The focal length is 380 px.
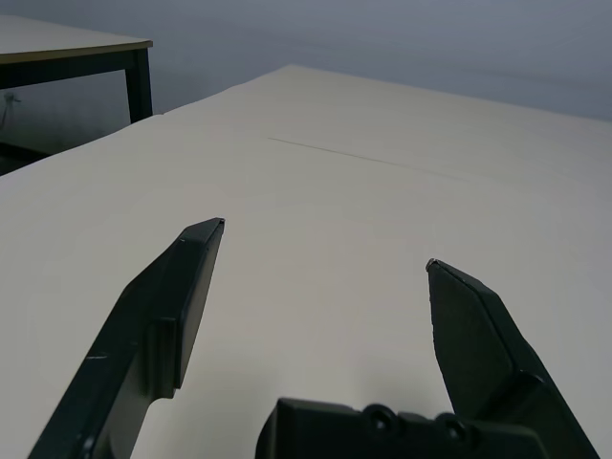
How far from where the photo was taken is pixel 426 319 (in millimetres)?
220

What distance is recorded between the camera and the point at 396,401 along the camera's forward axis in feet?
0.566
